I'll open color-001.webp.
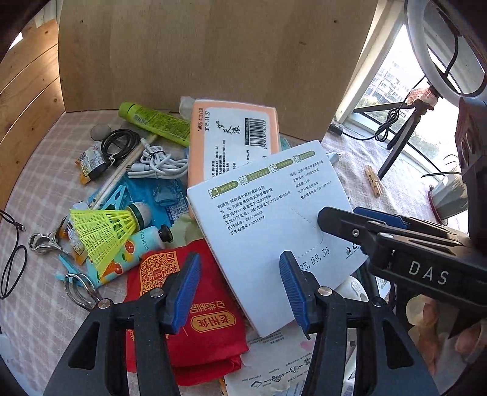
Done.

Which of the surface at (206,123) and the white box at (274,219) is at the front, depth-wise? Of the surface at (206,123) and the white box at (274,219), the camera is closer to the white box at (274,219).
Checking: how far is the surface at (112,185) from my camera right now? In camera coordinates, the surface at (112,185) has a depth of 17.2 cm.
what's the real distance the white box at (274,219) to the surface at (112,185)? The white box at (274,219) and the surface at (112,185) are 17.5 cm apart.
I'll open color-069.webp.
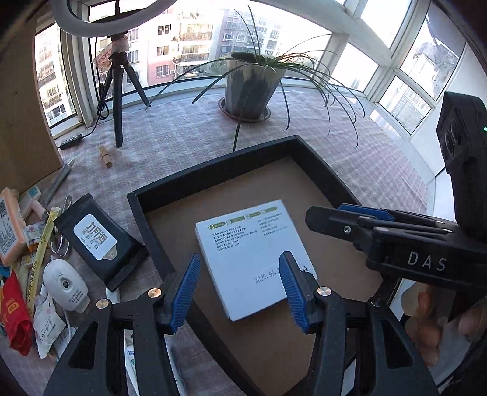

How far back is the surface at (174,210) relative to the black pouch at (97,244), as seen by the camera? Along the viewing axis, the surface at (174,210) lies beyond the black pouch at (97,244) by 7.3 cm.
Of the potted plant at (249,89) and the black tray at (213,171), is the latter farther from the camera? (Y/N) N
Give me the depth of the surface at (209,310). The picture puts the surface at (209,310) at a depth of 20.3 cm.
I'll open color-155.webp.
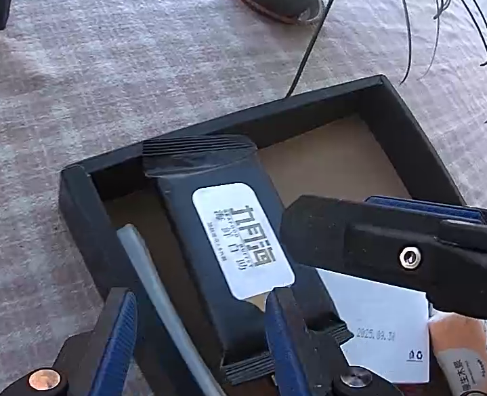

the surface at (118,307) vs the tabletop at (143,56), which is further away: Between the surface at (118,307) and the tabletop at (143,56), the greater distance from the camera belongs to the tabletop at (143,56).
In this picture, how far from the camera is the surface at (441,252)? From the viewpoint of this photo, the surface at (441,252) is 8.1 cm away.
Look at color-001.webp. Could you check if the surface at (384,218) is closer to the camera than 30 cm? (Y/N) Y
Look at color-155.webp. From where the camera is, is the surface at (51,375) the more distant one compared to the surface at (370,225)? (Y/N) N
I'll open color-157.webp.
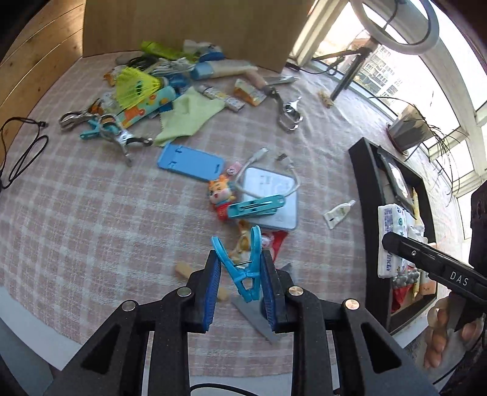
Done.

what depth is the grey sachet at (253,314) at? The z-distance from the camera to the grey sachet at (253,314) is 17.8 cm.
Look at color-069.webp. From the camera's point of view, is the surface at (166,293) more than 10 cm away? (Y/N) N
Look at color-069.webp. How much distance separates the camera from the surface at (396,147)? The surface at (396,147) appears at a camera distance of 63.4 cm.
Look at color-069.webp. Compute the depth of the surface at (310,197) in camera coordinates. The surface at (310,197) is at a depth of 32.8 cm.
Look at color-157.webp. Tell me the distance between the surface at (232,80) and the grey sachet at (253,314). Measured point to point, the surface at (232,80) and the grey sachet at (253,314) are 37.6 cm apart.
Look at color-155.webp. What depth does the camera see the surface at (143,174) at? From the lens, the surface at (143,174) is about 25.6 cm away.
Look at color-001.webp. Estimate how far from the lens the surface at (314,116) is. The camera is separated from the surface at (314,116) by 24.8 cm.
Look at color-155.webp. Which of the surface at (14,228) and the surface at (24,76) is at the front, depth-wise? Comparing the surface at (14,228) and the surface at (24,76), the smaller distance from the camera belongs to the surface at (14,228).
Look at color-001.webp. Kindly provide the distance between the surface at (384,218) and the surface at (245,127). A straight line from the surface at (384,218) to the surface at (245,127) would be 15.4 cm long.
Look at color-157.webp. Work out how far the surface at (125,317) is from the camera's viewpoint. Relative to the camera, the surface at (125,317) sits at a depth of 5.6 cm.
